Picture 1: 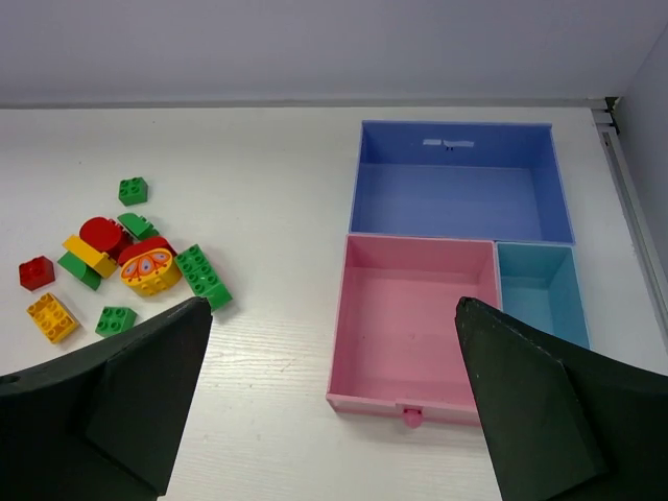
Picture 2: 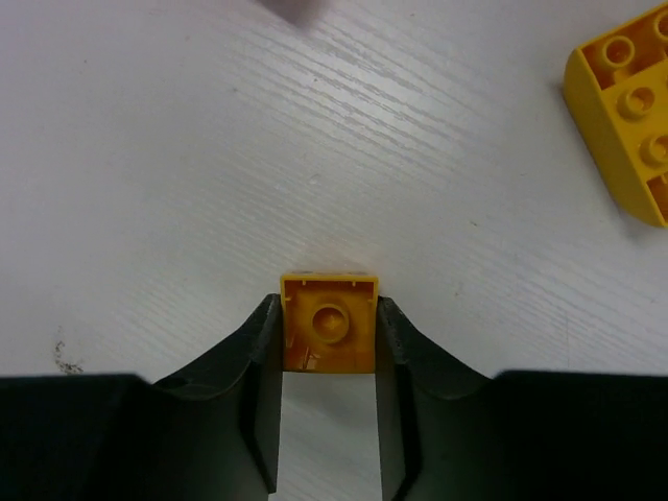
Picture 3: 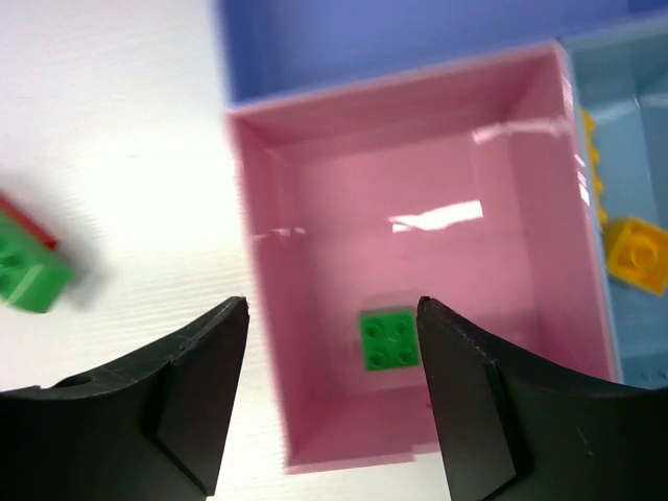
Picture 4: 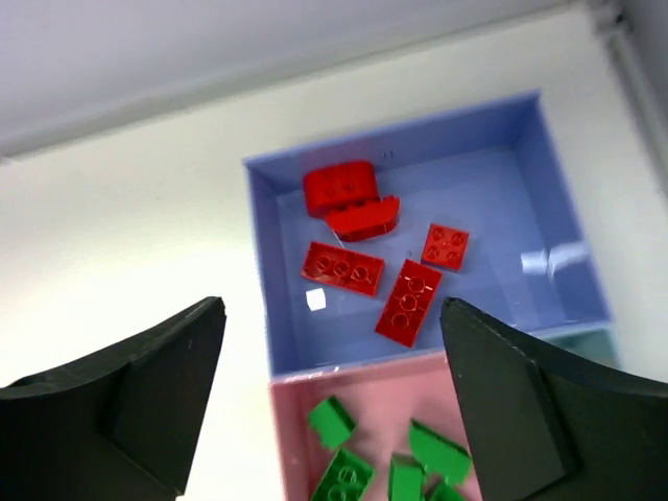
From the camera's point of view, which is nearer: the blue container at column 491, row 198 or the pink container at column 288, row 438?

The nearer one is the pink container.

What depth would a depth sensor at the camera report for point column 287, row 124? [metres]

About 0.405 m from the camera.

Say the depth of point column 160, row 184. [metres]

I'd say 0.416 m.

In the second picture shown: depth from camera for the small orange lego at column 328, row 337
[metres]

Depth: 0.137 m.

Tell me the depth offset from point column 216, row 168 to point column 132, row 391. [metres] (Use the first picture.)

Just about -0.495 m.

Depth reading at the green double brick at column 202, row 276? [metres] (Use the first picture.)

It's about 0.456 m away.

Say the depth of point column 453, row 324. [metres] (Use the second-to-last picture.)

Somewhere near 0.112 m.

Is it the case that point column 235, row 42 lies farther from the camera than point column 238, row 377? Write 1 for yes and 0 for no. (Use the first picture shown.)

1

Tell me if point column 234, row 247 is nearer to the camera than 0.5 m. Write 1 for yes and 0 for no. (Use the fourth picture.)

1

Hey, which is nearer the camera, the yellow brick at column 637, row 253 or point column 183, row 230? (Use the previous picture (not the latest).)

It looks like the yellow brick at column 637, row 253 is nearer.

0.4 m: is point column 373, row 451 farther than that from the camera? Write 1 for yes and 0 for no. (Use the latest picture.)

0

